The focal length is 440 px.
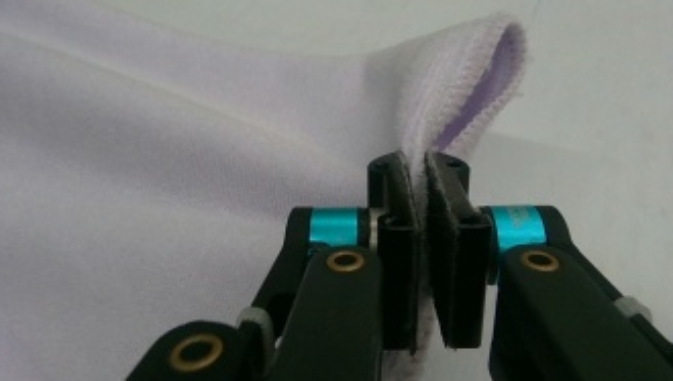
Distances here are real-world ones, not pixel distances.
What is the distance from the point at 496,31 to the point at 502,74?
14 mm

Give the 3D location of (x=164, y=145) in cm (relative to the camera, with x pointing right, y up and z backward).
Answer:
(-6.7, 1.8, -17.7)

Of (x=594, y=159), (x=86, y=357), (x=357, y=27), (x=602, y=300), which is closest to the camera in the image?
(x=602, y=300)

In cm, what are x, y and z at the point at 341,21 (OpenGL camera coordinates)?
(0.3, 9.6, -24.9)

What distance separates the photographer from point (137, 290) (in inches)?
5.89

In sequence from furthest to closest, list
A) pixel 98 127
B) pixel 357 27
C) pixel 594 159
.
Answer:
1. pixel 357 27
2. pixel 98 127
3. pixel 594 159

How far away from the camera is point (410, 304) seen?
80 millimetres

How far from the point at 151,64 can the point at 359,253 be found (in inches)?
6.84

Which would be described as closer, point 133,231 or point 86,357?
point 86,357

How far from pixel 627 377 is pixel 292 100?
0.153m

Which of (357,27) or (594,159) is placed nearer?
(594,159)

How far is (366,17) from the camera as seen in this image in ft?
0.811

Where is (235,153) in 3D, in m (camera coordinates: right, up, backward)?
(-0.037, 0.014, -0.166)

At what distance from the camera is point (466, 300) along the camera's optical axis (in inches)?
3.08

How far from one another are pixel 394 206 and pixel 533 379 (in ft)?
0.123

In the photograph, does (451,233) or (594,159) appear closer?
(451,233)

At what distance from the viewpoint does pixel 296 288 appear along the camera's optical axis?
71mm

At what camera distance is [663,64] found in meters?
0.183

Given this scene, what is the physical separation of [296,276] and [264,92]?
0.415 feet

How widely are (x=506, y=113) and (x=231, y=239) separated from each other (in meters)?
0.123

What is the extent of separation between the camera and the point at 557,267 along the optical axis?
0.066 metres

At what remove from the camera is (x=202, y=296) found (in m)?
0.140

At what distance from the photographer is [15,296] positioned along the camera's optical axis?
16.7 centimetres
